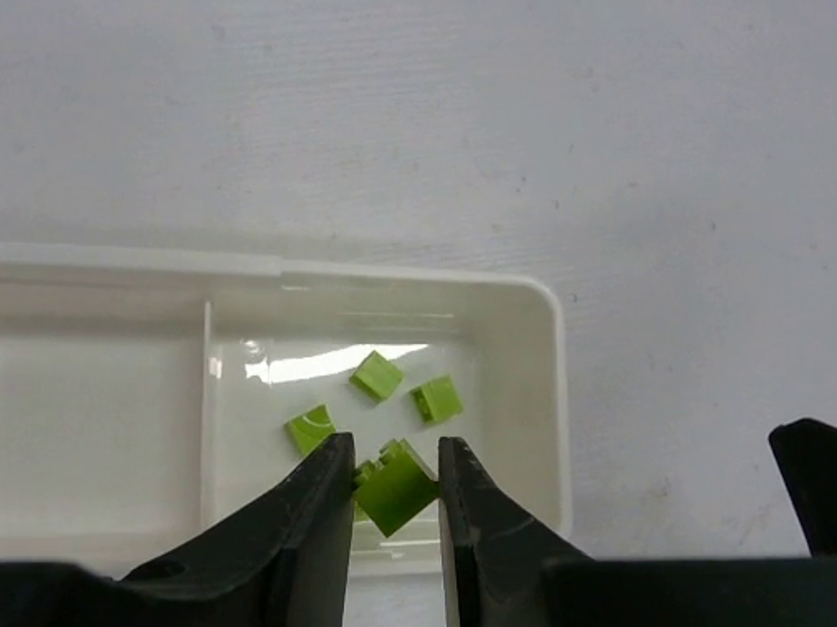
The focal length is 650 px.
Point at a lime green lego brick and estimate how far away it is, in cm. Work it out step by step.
Position in the image: (316, 421)
Edges: (292, 441), (330, 420)
Size in pixels = √((330 - 292)² + (441 - 420)²) = 43 px
Physical size ≈ 1.6 cm
Depth = focal length × physical size / size in pixels = 650 × 1.6 / 43 = 24.2 cm
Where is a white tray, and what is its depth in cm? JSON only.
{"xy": [100, 396], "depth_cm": 23.6}
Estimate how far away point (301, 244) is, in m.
0.265
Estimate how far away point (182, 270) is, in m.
0.192
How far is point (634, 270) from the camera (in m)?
0.303
